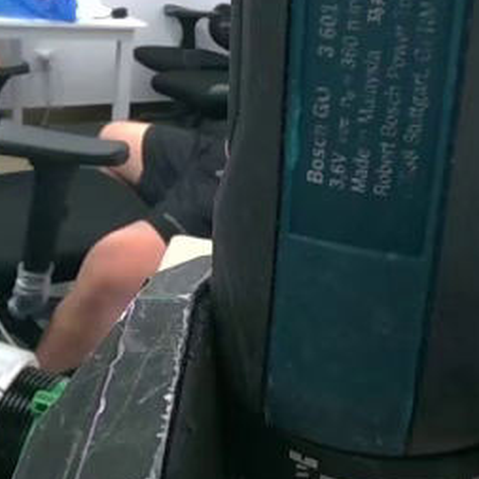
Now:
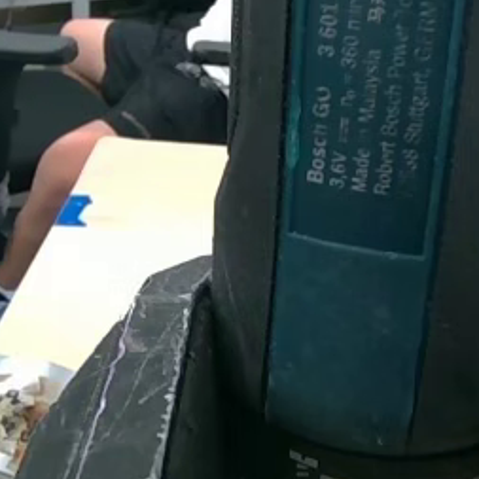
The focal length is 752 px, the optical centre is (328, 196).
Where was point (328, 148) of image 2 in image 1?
moved
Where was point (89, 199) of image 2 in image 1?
hidden
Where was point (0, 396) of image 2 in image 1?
hidden
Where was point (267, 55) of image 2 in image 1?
on the gripper
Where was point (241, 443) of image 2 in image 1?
on the gripper
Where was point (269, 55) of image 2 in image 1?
on the gripper
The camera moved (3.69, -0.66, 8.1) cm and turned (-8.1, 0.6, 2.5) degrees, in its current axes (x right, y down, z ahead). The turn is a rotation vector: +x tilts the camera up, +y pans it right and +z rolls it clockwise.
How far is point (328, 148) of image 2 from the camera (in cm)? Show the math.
In image 1: it moved, so can't triangulate
Estimated depth ≈ 6.4 cm
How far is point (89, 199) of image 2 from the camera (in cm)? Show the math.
In image 1: hidden, so can't triangulate
Estimated depth ≈ 51.9 cm
